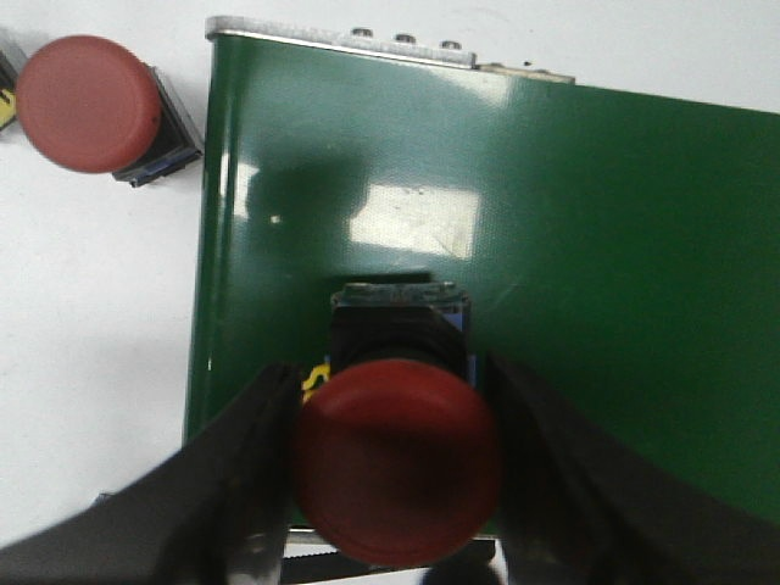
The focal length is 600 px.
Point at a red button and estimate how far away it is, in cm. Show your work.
Location: (88, 98)
Edge pixels: (88, 37), (88, 171)
Size in pixels = 171 − 37 = 134 px
True size ≈ 3.7 cm
Distance = focal length × true size / size in pixels = 600 × 3.7 / 134 = 16.6 cm
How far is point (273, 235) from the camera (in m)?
0.181
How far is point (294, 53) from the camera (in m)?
0.175
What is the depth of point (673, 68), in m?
0.260
